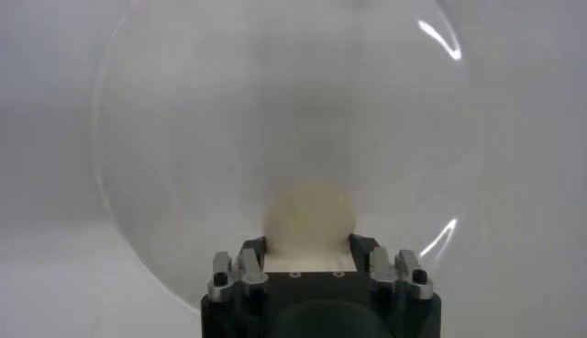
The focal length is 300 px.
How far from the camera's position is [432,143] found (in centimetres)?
27.9

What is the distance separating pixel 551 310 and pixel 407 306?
0.304 meters

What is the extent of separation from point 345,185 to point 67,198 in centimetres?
21.6

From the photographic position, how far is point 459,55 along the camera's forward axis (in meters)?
0.270

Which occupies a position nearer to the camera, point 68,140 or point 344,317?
point 344,317

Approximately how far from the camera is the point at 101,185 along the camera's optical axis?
0.224m

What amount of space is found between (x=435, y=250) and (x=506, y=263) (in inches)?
3.56

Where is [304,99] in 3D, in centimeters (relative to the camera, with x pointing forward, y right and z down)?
(25.2, 0.8, -6.2)

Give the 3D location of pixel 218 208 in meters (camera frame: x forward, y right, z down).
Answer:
(0.241, -0.062, 0.027)

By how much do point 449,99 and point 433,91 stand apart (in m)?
0.018

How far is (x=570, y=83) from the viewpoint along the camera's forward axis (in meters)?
0.319

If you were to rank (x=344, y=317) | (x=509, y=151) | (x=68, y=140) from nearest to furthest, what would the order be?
(x=344, y=317) < (x=68, y=140) < (x=509, y=151)

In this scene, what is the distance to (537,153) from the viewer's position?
315 millimetres

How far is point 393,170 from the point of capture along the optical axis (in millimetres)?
274

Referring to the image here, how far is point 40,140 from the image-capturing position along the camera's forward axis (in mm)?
214

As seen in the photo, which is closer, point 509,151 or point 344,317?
point 344,317

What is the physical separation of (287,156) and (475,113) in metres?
0.188

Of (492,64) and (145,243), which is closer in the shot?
(145,243)

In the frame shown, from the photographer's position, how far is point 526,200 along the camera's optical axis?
12.38 inches

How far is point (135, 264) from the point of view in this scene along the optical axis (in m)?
0.232

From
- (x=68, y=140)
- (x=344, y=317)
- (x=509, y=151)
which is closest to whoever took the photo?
(x=344, y=317)

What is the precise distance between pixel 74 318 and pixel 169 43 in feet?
0.711

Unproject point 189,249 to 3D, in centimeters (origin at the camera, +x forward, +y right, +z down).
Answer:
(23.8, -8.4, 5.9)
